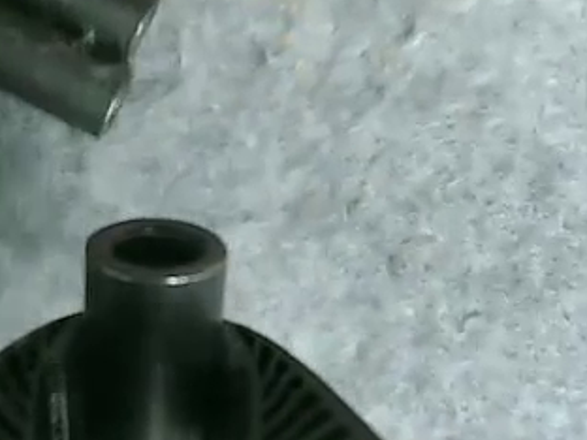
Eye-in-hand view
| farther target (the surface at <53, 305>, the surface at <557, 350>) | the surface at <557, 350> |
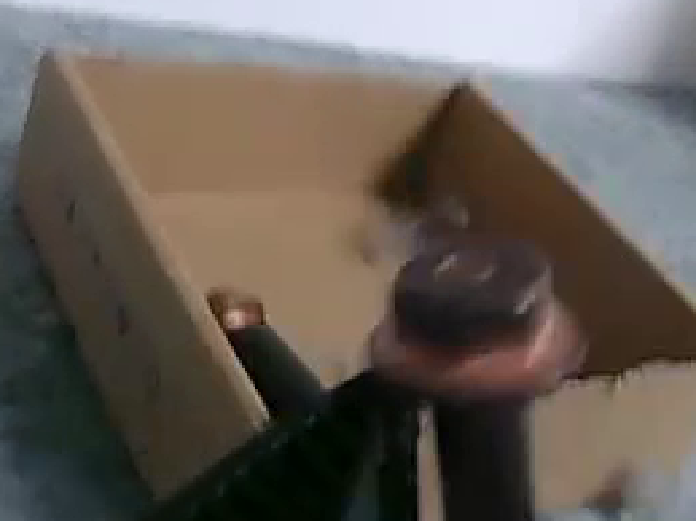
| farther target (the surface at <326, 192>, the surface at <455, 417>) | the surface at <326, 192> |
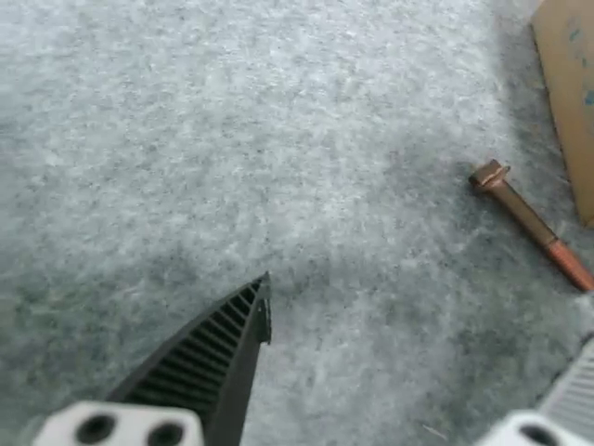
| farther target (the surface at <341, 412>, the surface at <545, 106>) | the surface at <545, 106> |
